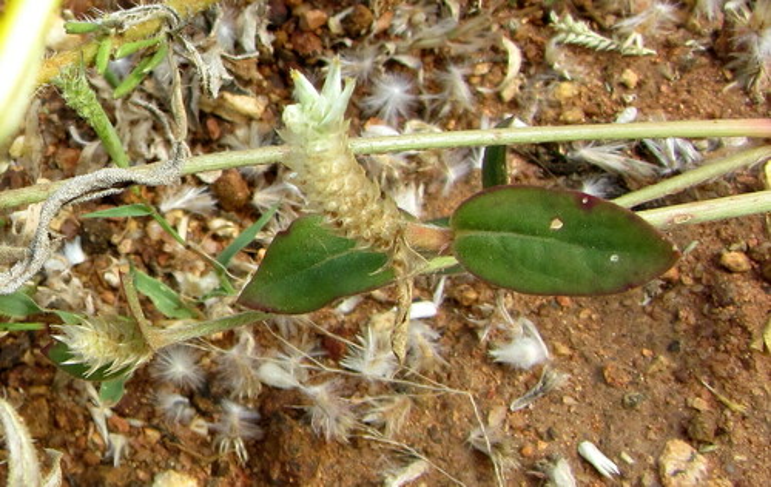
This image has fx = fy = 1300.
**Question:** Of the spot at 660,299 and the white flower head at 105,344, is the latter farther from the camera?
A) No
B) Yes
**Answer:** A

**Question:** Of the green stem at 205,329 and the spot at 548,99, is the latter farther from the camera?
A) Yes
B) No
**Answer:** A

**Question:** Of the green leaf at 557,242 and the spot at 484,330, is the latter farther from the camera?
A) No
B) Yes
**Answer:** B

